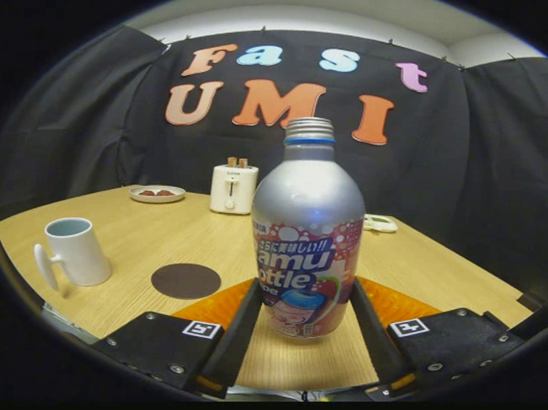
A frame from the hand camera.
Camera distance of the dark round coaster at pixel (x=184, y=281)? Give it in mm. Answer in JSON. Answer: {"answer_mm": 255}
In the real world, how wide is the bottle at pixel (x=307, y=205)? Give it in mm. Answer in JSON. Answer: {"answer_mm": 59}
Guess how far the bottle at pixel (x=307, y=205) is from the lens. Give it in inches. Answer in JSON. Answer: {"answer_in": 4.0}
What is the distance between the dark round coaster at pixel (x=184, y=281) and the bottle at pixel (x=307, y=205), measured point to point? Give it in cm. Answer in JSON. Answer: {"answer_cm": 25.3}
